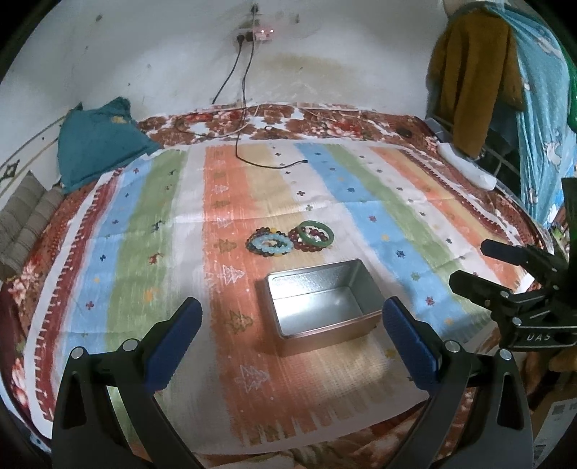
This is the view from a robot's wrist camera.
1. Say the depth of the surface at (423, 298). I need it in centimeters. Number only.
34.2
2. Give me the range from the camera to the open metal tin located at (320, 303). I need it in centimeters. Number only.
32.4
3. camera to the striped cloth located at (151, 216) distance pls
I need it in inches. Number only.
16.5
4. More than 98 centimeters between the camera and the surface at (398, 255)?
nope
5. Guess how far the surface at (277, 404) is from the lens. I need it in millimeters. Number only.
205
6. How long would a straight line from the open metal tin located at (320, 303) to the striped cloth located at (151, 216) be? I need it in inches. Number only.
15.7
